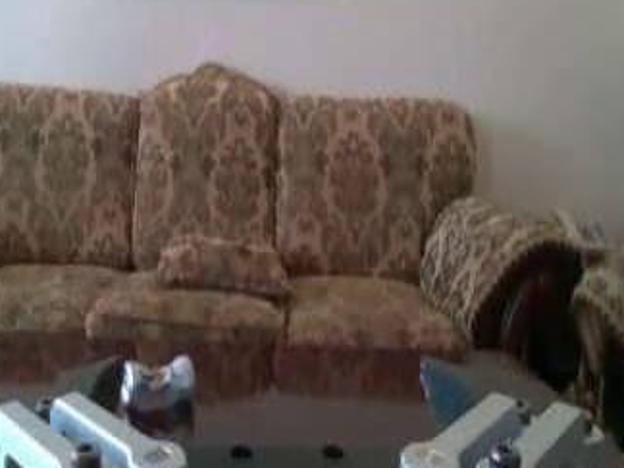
<question>Seen from the camera, which is farther off, the point at (x=195, y=126) or the point at (x=351, y=322)?
Options: the point at (x=195, y=126) | the point at (x=351, y=322)</question>
<answer>the point at (x=195, y=126)</answer>
<question>Is the point at (x=324, y=76) farther from the camera than the point at (x=156, y=297), or is it the other way around?
Options: the point at (x=324, y=76) | the point at (x=156, y=297)</question>
<answer>the point at (x=324, y=76)</answer>
<question>Could you estimate how far the point at (x=592, y=183) is from the camera?
Options: 2.79 m | 4.37 m | 6.85 m</question>
<answer>2.79 m</answer>
<question>please estimate depth for the point at (x=397, y=62)
Options: 2.66 m | 0.81 m | 1.47 m | 0.45 m</question>
<answer>2.66 m</answer>
<question>Could you estimate how far the point at (x=540, y=145) is from the camera?
Options: 2.75 m | 1.32 m</question>
<answer>2.75 m</answer>
